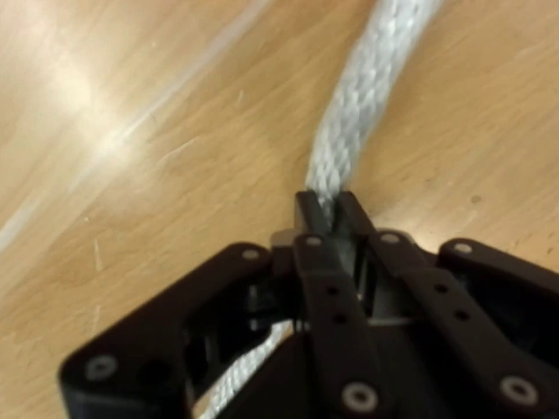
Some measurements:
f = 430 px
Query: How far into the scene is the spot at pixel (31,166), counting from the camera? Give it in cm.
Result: 18.3 centimeters
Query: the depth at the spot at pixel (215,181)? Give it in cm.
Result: 17.6 centimeters
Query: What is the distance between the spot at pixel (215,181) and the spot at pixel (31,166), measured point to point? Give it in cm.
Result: 8.2 centimeters
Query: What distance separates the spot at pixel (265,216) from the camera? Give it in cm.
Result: 18.1 centimeters
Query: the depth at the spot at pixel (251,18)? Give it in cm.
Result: 14.5 centimeters
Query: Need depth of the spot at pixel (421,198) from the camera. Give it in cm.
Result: 16.9 centimeters
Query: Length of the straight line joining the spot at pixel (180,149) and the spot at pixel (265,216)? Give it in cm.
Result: 4.5 centimeters
